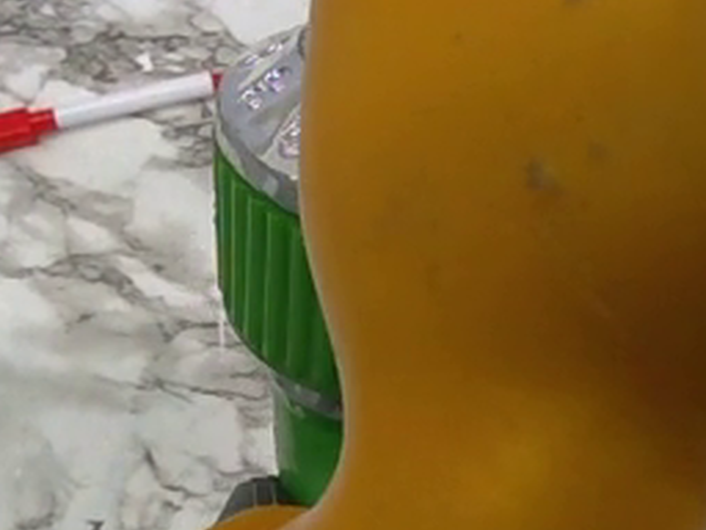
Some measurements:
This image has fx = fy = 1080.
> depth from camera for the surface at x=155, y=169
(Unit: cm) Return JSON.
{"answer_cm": 46.3}
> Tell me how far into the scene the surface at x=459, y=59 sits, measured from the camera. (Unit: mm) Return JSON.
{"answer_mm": 61}
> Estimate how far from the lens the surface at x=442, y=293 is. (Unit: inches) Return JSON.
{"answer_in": 2.4}
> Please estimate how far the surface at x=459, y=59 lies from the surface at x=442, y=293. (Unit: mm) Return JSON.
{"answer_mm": 13}
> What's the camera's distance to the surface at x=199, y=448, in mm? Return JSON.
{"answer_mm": 432}
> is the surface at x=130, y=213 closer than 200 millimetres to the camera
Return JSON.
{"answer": false}
